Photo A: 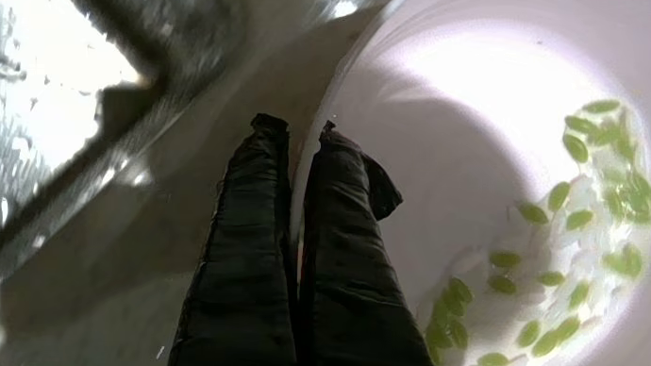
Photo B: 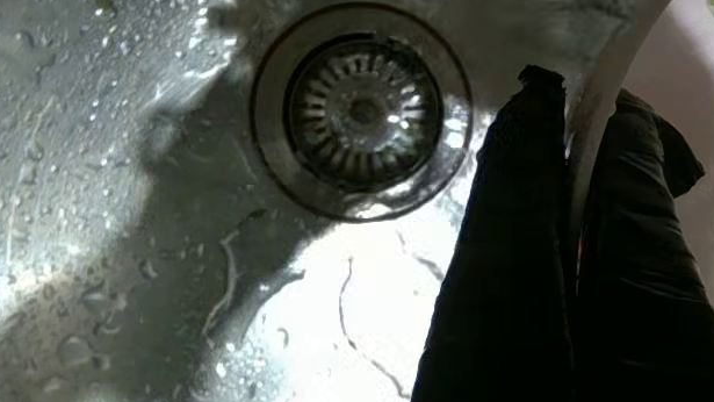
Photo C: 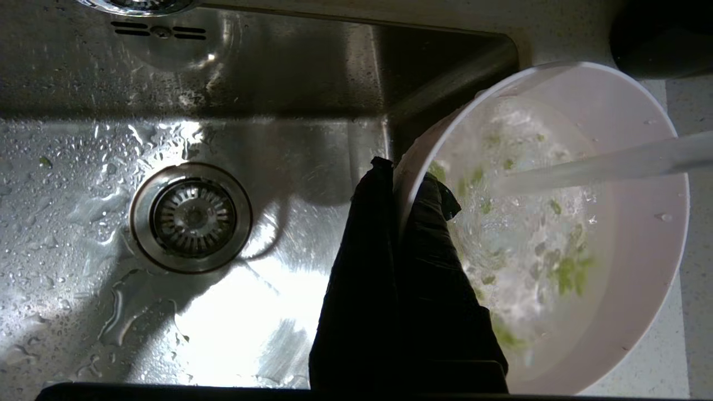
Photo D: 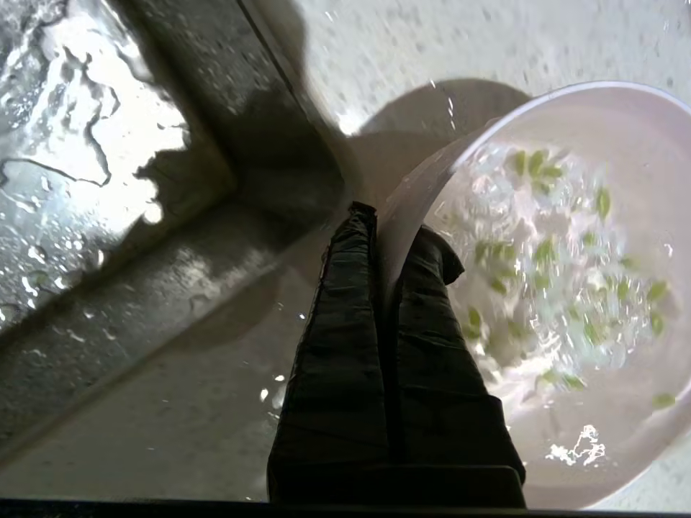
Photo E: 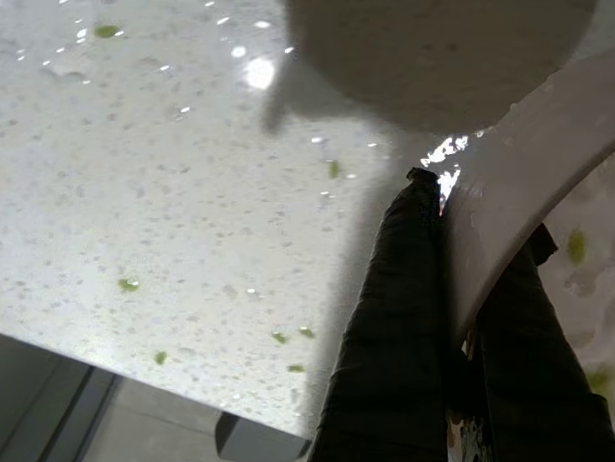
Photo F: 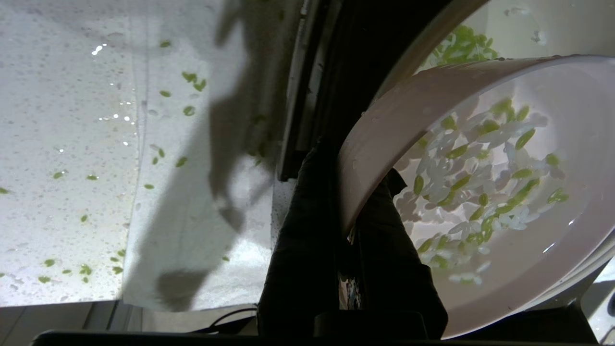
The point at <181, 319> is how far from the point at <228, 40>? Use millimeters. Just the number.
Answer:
330
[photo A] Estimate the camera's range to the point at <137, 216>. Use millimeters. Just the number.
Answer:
153
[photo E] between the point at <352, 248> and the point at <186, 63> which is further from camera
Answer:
point at <352, 248>
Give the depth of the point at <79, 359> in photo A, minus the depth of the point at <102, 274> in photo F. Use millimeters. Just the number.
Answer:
-178
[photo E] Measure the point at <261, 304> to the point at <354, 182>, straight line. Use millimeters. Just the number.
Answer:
74
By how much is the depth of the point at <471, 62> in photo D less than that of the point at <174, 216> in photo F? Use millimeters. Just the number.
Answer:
124
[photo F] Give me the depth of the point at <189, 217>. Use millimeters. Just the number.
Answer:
330
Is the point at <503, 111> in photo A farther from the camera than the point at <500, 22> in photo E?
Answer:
no
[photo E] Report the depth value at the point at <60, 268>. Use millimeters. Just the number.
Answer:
253
